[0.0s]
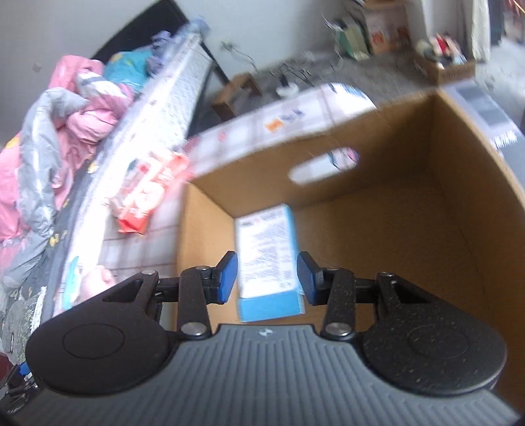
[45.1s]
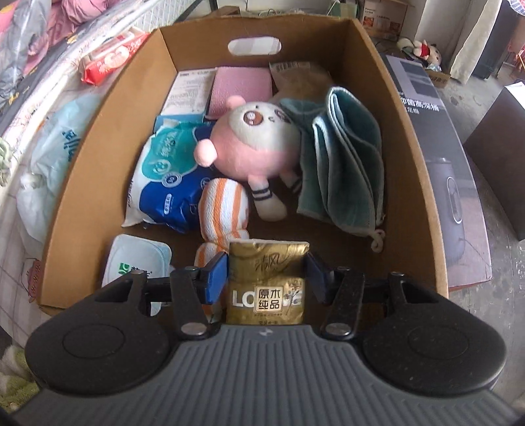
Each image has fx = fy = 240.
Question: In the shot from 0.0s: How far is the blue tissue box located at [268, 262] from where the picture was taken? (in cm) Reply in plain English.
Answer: The depth is 25.9 centimeters.

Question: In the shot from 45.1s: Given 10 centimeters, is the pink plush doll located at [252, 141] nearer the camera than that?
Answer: no

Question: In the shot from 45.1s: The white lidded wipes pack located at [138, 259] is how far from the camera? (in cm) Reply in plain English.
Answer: 18.1 centimeters from the camera.

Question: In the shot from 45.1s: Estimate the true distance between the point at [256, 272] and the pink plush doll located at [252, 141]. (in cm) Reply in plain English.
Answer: They're about 12.1 centimeters apart.

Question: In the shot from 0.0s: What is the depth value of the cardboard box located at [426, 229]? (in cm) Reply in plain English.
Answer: Estimated at 21.7 centimeters.

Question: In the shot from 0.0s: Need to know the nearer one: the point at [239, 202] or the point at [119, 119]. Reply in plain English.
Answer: The point at [239, 202], it seems.

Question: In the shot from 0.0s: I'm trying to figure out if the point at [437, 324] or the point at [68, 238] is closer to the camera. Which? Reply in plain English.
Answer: The point at [437, 324], by the look of it.

